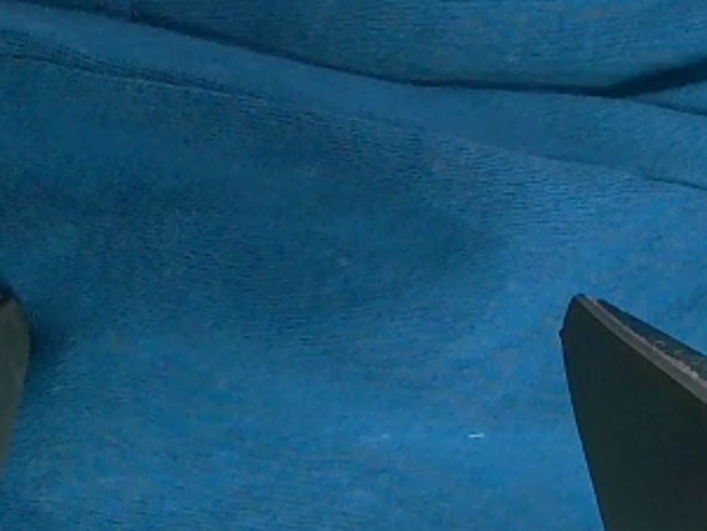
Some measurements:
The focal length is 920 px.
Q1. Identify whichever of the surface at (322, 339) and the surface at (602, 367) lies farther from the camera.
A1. The surface at (322, 339).

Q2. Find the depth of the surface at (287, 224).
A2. 16.0 cm.

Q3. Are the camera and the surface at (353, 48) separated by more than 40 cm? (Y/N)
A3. N.

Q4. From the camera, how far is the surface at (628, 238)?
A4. 19.4 cm.

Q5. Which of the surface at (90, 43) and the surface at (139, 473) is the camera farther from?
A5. The surface at (139, 473).

